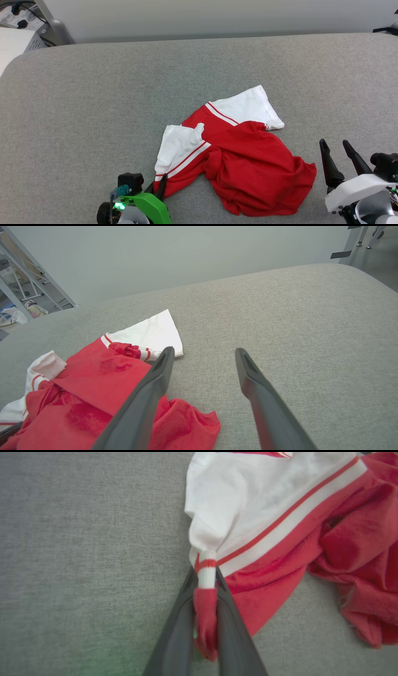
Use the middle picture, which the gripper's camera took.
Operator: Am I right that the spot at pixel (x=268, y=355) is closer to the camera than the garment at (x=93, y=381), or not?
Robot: No
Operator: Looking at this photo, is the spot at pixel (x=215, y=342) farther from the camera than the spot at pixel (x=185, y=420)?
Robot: Yes
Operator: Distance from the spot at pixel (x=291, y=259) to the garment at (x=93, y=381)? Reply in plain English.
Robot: Looks like 67.4 cm.
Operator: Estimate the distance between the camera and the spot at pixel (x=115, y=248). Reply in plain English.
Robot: Its depth is about 55.0 cm.
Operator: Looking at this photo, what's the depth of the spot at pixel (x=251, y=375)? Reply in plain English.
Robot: It's roughly 8.2 cm from the lens.
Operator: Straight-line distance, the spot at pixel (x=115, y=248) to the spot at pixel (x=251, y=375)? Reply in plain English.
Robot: 67.4 cm or so.
